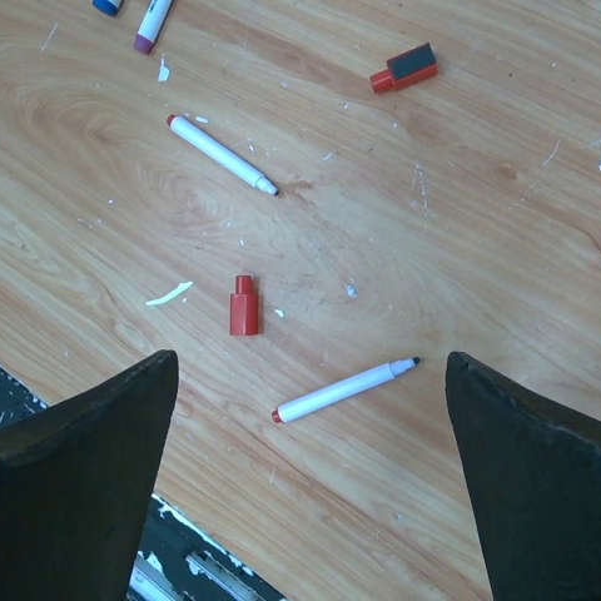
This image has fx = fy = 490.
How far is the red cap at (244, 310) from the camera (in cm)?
27.9
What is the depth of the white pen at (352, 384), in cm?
26.5
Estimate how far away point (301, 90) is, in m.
0.274
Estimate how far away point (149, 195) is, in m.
0.300
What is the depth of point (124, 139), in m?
0.306
